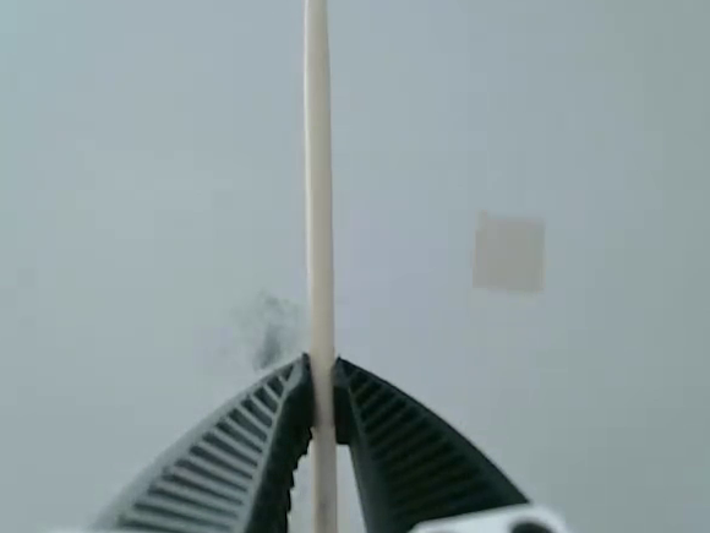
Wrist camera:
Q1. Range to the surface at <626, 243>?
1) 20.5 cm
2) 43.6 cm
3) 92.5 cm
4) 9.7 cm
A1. 2)

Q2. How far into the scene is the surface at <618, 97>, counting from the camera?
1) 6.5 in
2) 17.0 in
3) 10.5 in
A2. 2)

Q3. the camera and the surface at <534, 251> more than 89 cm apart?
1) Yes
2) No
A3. 2)

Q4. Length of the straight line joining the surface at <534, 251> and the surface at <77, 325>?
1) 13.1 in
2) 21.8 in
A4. 1)

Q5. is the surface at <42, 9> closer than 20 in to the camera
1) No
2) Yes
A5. 2)

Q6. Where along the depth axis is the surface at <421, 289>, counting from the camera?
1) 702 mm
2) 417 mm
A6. 2)

